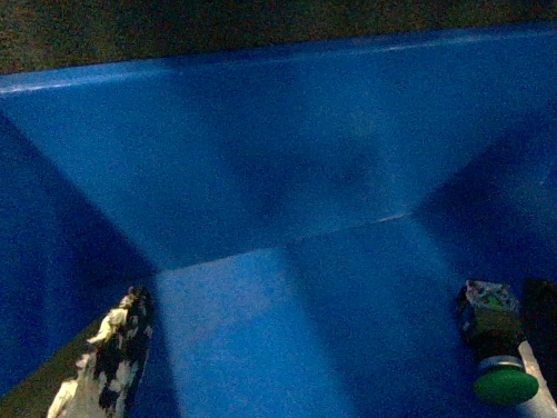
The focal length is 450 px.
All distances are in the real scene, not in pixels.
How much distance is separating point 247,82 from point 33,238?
0.134 metres

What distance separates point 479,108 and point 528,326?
0.870ft

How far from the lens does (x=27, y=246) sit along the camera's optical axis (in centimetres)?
21.2

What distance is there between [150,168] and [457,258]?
0.814 feet

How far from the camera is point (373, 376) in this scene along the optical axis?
29.1 centimetres

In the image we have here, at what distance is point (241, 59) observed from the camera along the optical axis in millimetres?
243

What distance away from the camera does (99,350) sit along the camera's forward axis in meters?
0.079

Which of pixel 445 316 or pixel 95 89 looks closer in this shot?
pixel 95 89

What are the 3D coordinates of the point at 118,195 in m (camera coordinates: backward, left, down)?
(-0.275, 0.096, -0.009)

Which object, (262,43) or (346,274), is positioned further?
(346,274)

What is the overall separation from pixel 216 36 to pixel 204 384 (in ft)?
0.680

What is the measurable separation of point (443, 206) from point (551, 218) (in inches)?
4.03

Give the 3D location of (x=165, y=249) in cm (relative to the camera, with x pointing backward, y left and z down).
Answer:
(-32.2, 7.9, 2.8)

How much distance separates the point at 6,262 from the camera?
0.611ft

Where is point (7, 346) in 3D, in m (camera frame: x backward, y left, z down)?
(-0.171, 0.100, 0.051)

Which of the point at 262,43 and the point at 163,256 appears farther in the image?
the point at 163,256

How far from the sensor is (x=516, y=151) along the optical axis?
0.378m

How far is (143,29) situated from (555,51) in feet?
0.922

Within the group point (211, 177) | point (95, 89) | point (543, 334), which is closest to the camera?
point (543, 334)

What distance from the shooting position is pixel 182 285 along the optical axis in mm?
330

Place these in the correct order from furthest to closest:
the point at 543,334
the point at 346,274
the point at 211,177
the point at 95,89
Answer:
the point at 346,274
the point at 211,177
the point at 95,89
the point at 543,334

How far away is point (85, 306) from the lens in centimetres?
29.5

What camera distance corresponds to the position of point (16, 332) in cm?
18.2
